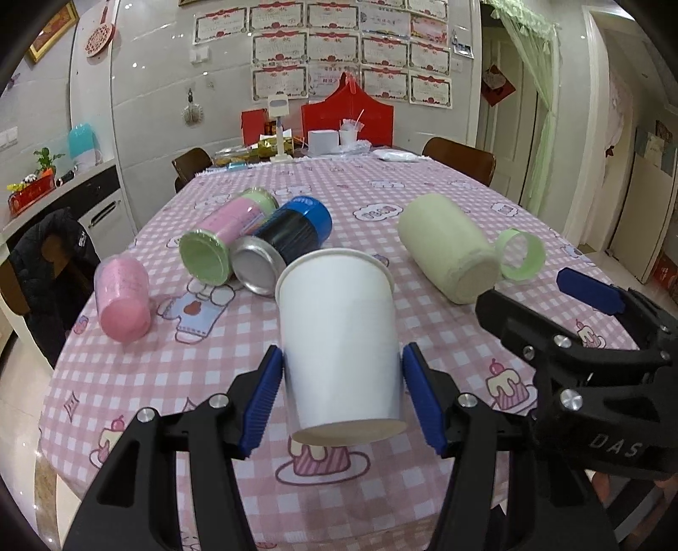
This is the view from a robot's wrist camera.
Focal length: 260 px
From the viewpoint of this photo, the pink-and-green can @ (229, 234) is 23.5 centimeters away.
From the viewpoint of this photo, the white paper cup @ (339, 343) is 10.6 centimeters away.
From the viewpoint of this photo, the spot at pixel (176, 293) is 24.6 centimeters away.
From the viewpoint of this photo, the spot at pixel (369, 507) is 10.3 centimeters away.
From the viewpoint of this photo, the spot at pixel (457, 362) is 18.2 centimeters away.
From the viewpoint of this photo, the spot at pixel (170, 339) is 19.5 centimeters away.
